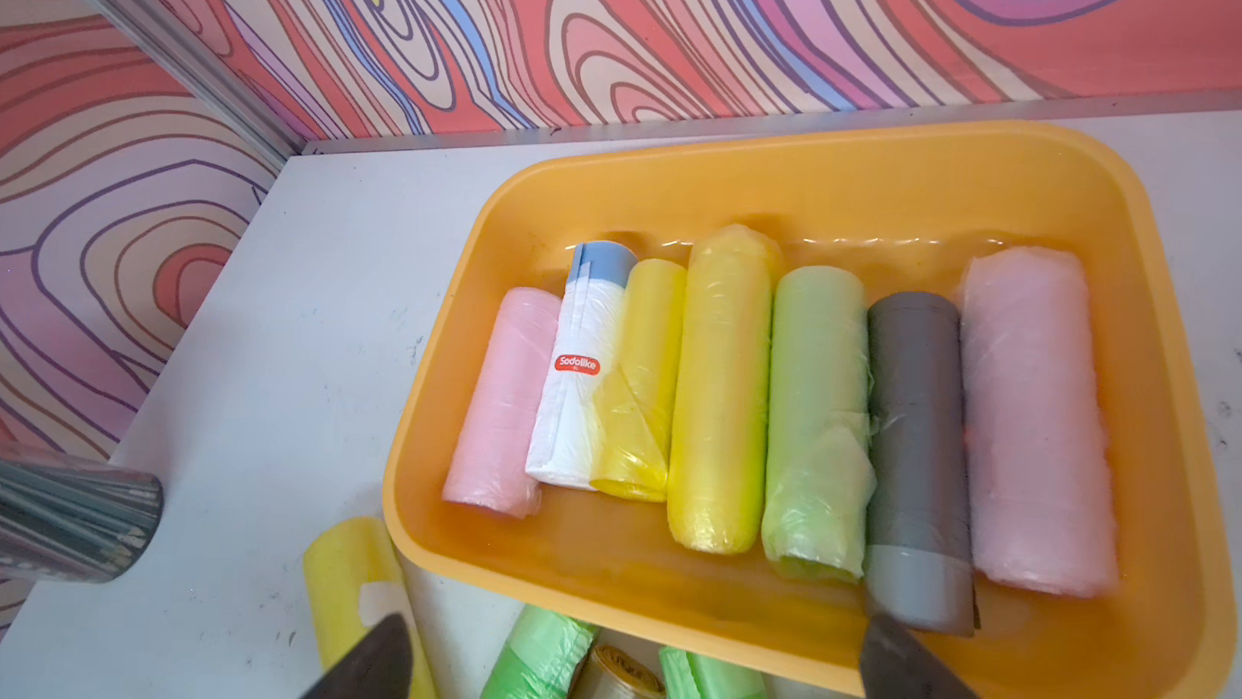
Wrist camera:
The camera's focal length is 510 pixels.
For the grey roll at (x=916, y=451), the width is 41 millimetres.
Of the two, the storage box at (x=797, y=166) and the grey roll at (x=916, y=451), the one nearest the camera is the grey roll.
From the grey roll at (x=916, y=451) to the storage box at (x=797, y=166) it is 160 millimetres.
